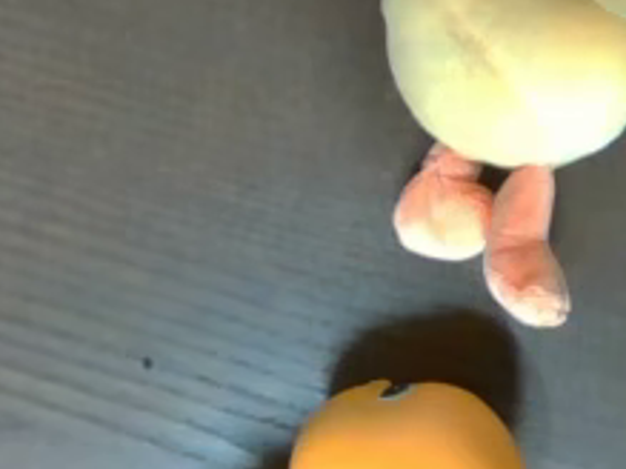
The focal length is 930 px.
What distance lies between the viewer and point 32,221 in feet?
0.934

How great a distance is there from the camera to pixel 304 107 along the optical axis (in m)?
0.273

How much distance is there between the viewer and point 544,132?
0.208 metres

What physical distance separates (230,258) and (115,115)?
0.052 m

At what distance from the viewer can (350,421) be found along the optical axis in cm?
23.2

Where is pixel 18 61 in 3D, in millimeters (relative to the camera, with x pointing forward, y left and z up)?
(283, 81, 49)

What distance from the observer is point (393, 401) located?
9.14 inches

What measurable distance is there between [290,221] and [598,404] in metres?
0.105

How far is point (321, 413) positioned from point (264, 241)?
57 millimetres

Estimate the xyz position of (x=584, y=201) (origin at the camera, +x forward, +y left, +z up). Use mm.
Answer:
(263, -80, 10)

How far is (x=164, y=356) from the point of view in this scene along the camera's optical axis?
0.281m

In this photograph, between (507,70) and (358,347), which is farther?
(358,347)

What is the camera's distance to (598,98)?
202 millimetres

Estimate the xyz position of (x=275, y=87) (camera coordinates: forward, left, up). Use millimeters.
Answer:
(273, 9, 42)

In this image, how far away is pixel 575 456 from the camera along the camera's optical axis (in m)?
0.267

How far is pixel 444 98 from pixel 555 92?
1.02 inches

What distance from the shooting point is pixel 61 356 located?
0.286 metres

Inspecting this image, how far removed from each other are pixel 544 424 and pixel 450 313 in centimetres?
4.4

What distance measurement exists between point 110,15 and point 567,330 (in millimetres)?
159
